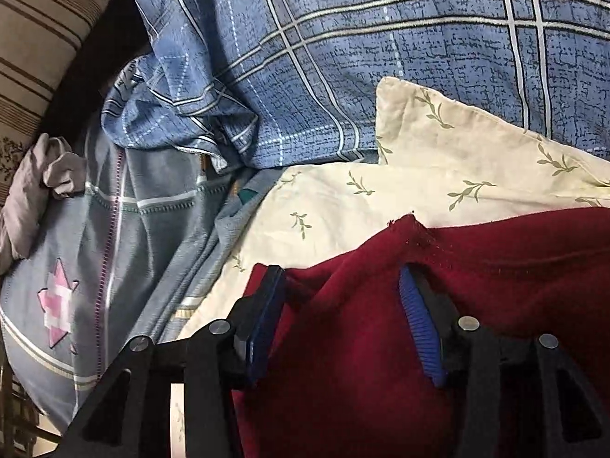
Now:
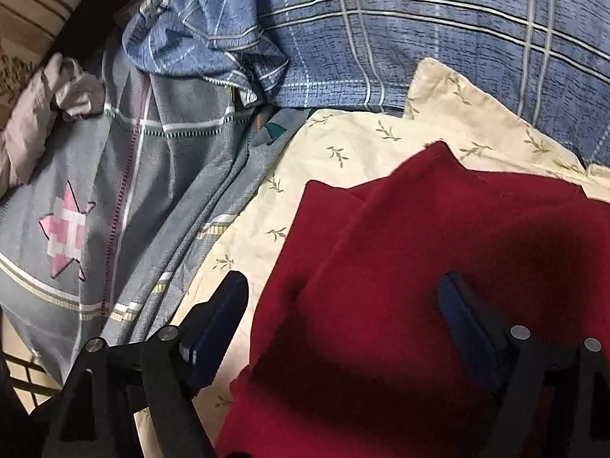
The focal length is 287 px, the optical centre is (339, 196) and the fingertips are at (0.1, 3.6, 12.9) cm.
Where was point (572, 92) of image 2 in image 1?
[589, 73]
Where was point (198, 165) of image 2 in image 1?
[177, 241]
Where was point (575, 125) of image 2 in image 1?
[604, 120]
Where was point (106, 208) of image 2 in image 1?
[88, 287]
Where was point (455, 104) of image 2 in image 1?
[433, 132]
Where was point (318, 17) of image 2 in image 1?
[267, 61]
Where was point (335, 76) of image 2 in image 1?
[304, 125]
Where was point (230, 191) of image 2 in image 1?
[202, 270]
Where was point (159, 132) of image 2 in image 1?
[135, 208]
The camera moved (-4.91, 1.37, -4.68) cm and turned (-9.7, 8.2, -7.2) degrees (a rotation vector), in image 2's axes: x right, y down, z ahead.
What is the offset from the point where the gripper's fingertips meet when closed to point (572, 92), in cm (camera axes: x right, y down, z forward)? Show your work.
Same point in image 1: (589, 73)
Lens distortion: too large to triangulate
Estimated depth ≈ 13.9 cm
Right of the camera ≈ 16.0 cm
Down from the camera ≈ -7.1 cm
From the fingertips = (right, down, depth) - fingertips = (16.0, -7.1, 13.9) - (0.1, 3.6, 12.9) = (15.9, -10.7, 1.0) cm
Between the fingers? no
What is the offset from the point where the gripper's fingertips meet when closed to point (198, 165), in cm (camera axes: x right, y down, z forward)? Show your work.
Same point in image 1: (177, 241)
Lens distortion: too large to triangulate
Estimated depth ≈ 26.8 cm
Right of the camera ≈ -14.5 cm
Down from the camera ≈ -3.1 cm
From the fingertips = (right, down, depth) - fingertips = (-14.5, -3.1, 26.8) - (0.1, 3.6, 12.9) = (-14.6, -6.7, 13.9) cm
Between the fingers? no
